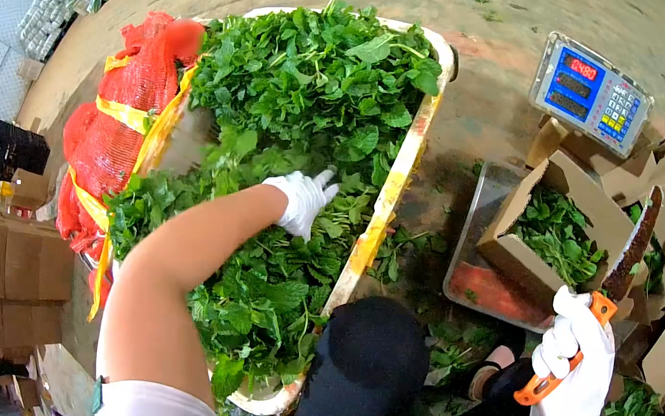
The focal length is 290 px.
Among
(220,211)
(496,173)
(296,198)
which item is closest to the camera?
(220,211)

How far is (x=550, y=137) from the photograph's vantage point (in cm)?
51.2

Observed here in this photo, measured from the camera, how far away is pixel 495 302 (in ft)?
1.693

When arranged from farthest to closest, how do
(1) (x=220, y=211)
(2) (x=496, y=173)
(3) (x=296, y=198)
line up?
(2) (x=496, y=173) > (3) (x=296, y=198) > (1) (x=220, y=211)

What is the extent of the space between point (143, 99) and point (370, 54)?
1.629 feet

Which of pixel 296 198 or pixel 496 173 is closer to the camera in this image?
pixel 296 198

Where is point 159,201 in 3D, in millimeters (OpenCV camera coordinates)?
(-302, -15, 446)

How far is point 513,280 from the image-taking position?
1.660ft

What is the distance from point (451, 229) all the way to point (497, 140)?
27.8 cm

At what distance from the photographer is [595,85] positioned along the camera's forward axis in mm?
301

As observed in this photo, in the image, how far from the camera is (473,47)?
74.9cm

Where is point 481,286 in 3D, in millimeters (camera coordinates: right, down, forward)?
(307, 158, 531)

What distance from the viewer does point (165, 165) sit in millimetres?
527

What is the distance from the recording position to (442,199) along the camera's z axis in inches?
26.67

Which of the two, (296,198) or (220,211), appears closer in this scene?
(220,211)

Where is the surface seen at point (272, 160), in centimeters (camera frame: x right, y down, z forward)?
(-8.9, -7.1, 42.6)

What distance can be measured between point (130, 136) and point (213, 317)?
47.8 cm

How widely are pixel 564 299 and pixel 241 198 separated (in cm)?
34.5

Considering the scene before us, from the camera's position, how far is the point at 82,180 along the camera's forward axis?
20.44 inches

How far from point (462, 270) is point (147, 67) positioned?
0.809 m

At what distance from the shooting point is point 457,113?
2.313ft

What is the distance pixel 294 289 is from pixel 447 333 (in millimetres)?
452
